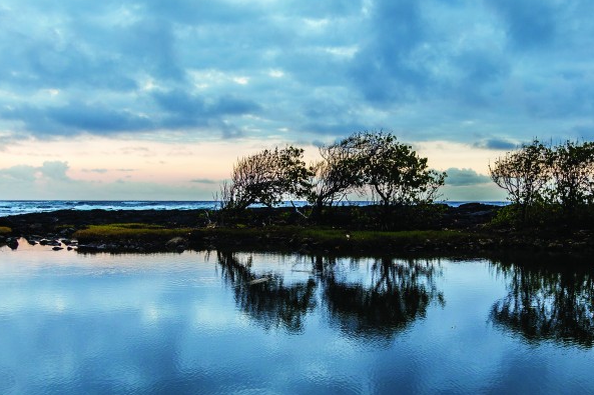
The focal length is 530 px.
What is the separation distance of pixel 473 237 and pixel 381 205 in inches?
331

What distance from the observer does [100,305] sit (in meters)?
15.7

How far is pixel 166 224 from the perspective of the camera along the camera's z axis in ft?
170

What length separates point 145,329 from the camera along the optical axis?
1276cm

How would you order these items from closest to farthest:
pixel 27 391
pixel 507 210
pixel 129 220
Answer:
pixel 27 391 < pixel 507 210 < pixel 129 220

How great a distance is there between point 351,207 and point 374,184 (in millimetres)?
3339

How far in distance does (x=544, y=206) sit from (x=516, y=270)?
14653mm

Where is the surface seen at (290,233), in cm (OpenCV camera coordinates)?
(-28, 247, 3547)

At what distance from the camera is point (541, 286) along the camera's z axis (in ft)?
57.9

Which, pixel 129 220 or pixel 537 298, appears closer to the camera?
pixel 537 298

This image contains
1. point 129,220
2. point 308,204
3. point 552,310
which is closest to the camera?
point 552,310

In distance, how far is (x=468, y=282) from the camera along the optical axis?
61.4 ft

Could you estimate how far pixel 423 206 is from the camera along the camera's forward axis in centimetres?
3721

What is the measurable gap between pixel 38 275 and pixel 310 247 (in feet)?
47.8

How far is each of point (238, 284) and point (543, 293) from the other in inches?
417

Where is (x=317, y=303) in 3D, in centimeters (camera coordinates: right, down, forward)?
(64, 320, 1568)

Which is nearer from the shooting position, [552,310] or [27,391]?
[27,391]

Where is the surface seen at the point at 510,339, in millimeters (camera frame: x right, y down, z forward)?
(4765, 3180, 11049)

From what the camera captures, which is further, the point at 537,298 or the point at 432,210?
the point at 432,210

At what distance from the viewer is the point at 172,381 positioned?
9116mm

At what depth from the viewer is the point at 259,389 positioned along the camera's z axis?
336 inches

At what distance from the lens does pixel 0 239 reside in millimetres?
39133

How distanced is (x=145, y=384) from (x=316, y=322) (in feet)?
17.1
